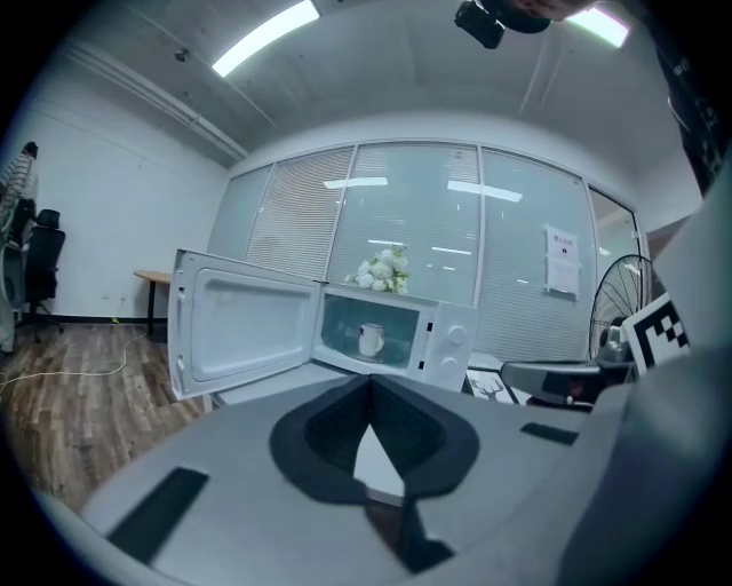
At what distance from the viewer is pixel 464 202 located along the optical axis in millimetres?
1060

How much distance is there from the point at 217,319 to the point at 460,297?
1.168 metres

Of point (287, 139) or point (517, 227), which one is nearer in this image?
point (517, 227)

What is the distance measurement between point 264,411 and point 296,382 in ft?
1.215

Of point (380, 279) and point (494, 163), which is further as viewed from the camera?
point (494, 163)

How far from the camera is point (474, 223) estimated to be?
3.395 feet

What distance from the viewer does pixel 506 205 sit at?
0.978 metres

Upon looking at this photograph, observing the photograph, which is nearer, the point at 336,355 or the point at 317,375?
the point at 317,375

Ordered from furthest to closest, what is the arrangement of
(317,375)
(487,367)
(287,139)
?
(287,139), (487,367), (317,375)

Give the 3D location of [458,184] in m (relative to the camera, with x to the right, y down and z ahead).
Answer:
(0.683, -0.803, 1.081)

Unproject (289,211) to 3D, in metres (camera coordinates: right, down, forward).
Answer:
(-0.740, -0.784, 1.501)

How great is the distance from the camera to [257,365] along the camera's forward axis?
1.059 feet

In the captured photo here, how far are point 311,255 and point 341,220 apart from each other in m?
0.378

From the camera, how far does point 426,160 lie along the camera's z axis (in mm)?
1164

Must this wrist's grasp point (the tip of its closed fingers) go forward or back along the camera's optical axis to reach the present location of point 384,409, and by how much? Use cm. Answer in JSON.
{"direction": "back", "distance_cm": 2.2}

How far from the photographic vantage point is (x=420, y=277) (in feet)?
3.654

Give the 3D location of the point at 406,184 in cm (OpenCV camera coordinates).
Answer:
(30.9, -83.1, 119.3)

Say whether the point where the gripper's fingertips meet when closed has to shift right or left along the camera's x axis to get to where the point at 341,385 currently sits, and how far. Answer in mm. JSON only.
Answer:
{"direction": "left", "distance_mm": 23}

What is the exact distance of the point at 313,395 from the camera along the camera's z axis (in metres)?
0.080

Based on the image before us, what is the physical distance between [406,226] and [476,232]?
0.488 metres

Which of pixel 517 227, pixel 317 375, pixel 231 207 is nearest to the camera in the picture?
pixel 317 375

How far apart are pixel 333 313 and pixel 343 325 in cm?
5.3

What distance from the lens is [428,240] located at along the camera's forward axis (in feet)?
3.662

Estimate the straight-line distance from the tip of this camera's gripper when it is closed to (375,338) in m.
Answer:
0.407

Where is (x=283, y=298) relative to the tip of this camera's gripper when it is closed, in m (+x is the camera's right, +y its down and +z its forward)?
(-0.201, -0.039, 0.267)

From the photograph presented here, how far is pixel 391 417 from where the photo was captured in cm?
8.2

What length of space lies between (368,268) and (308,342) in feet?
0.910
